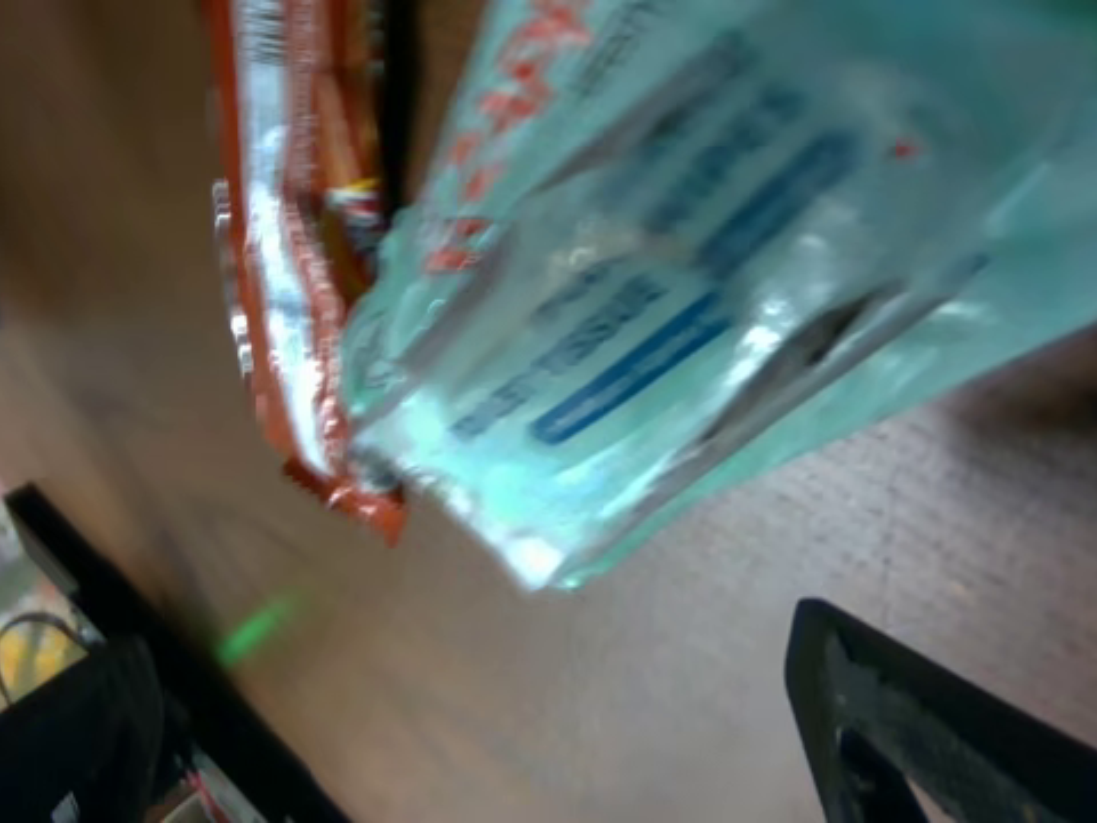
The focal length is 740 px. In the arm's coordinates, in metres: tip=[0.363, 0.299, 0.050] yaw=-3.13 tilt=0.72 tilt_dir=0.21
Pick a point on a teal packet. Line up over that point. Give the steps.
Teal packet: pixel (723, 248)
Going straight down, the gripper lands at: (562, 571)
Gap right in the picture ≈ 0.017 m
Gap up in the picture ≈ 0.056 m
Picture right, in the arm's axes = (cos(yaw), sin(yaw)) = (cos(-3.13), sin(-3.13)) = (-1.000, -0.012)
Picture up, in the arm's axes = (-sin(yaw), cos(yaw)) = (0.012, -1.000)
Move = gap right × picture right + gap up × picture up = 0.017 × (-1.000, -0.012) + 0.056 × (0.012, -1.000) = (-0.016, -0.056) m
Goal = tip + move = (0.363, 0.299) + (-0.016, -0.056) = (0.347, 0.243) m
Distance to move = √((-0.016)² + (-0.056)²) = 0.058 m
Already lined up (within 0.02 m)? 0.058 ≥ 0.02, so no
